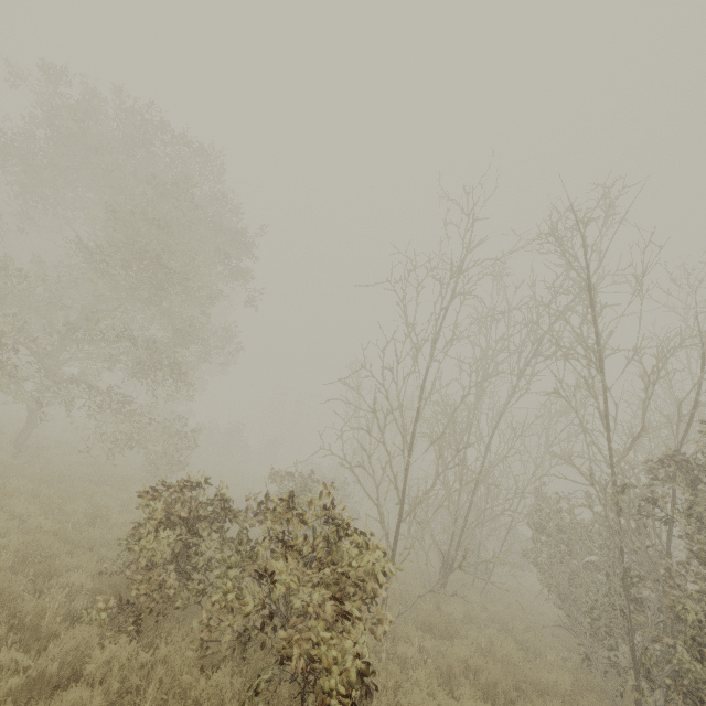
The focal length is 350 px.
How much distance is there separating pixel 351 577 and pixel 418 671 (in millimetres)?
3262

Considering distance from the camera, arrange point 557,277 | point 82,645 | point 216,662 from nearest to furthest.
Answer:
point 82,645
point 216,662
point 557,277

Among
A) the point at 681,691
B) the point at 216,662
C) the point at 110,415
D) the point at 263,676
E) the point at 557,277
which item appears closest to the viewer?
the point at 263,676

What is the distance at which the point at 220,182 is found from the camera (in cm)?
1641

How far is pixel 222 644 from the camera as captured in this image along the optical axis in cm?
490

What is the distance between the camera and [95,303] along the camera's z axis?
15.0m

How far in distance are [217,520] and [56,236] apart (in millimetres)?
26044

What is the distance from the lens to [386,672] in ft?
19.3

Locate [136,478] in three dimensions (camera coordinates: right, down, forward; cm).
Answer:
(-880, 508, 1434)

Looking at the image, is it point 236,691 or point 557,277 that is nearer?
point 236,691

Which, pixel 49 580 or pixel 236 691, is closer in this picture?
pixel 236 691

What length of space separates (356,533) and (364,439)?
1977cm

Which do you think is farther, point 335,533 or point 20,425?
point 20,425

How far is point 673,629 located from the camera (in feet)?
21.4

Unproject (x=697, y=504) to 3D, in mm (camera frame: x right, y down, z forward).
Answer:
(6203, 2729, 6352)

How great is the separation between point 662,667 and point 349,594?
274 inches

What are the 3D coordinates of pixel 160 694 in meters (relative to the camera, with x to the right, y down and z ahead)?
(-2.19, 3.89, 4.02)

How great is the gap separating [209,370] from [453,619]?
89.0 feet

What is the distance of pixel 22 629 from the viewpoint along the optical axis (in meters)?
4.76

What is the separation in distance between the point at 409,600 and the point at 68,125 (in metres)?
19.2

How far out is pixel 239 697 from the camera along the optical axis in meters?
4.40
